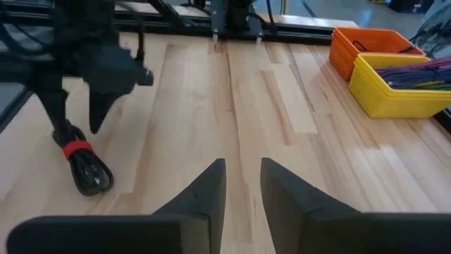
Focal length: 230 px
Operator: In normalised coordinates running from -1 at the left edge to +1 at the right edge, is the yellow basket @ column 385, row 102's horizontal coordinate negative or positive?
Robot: positive
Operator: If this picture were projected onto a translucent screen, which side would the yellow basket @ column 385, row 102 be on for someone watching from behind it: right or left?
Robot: left
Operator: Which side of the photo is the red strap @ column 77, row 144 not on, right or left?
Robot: right
